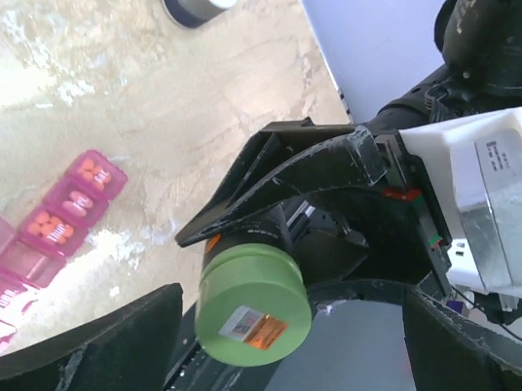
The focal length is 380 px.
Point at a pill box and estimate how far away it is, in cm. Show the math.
Position in the image: (106, 180)
Edges: (90, 187), (108, 160)
Span in the image = √((108 − 90)² + (187 − 160)²) = 32 px
Physical span ≈ 2.7 cm
Distance = focal length × physical span ÷ span in the image = 380 × 2.7 ÷ 32 = 32.1 cm
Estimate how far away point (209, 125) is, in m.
0.429
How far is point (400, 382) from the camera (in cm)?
75.9
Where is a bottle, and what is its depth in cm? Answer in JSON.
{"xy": [191, 10], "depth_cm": 37.5}
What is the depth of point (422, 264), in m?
0.184
